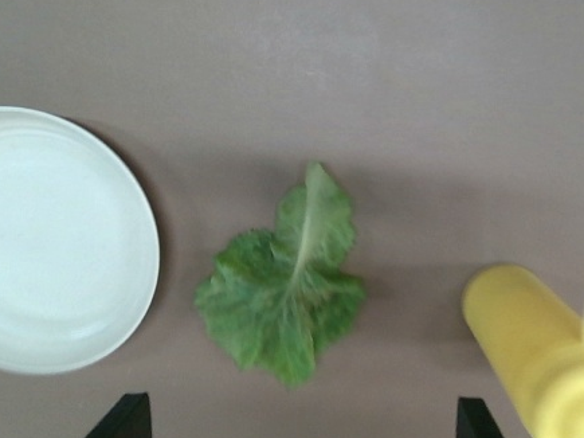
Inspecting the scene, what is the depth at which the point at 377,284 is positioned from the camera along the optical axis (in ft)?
1.310

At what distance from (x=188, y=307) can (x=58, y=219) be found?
4.61 inches

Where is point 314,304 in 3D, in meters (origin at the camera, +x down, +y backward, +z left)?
(0.064, -0.390, -0.018)

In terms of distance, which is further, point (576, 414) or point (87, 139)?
point (87, 139)

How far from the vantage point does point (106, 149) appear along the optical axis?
1.245ft

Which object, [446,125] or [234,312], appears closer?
[446,125]

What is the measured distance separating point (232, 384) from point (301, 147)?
0.661 ft

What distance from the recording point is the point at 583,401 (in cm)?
22.1

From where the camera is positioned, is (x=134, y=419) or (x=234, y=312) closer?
(x=134, y=419)

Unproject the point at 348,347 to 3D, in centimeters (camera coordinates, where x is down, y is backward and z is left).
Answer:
(10.3, -41.2, -4.6)

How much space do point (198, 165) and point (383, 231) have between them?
14.7cm

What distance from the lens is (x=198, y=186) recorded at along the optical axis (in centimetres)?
39.8

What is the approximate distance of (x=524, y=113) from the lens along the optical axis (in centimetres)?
36.0

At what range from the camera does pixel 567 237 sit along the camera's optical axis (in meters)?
0.374

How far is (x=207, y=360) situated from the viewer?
428 mm

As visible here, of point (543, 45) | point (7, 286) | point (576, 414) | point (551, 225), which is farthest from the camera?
point (7, 286)

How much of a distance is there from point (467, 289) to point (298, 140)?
170 mm

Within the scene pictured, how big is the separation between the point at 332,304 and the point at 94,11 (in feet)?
0.887

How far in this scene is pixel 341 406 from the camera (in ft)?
1.389

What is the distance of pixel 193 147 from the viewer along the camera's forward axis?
392 mm

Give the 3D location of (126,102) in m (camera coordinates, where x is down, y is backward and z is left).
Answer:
(-0.084, -0.390, 0.119)

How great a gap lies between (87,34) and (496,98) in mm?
295

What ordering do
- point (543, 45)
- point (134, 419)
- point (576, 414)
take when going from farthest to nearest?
point (543, 45) > point (576, 414) > point (134, 419)
